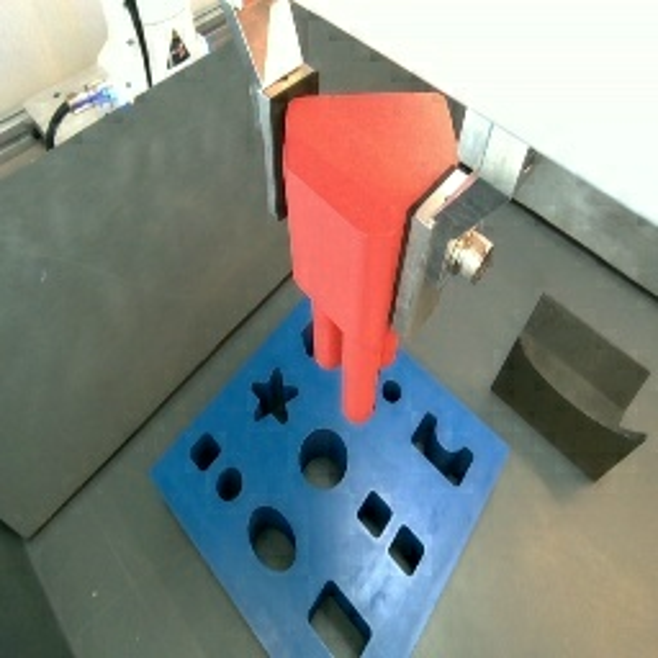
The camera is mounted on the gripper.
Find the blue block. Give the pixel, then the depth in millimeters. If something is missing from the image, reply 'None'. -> 330,494, 341 millimeters
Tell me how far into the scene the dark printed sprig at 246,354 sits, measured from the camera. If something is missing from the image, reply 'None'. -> None
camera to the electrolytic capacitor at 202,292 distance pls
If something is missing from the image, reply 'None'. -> None
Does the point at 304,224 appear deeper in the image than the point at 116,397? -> no
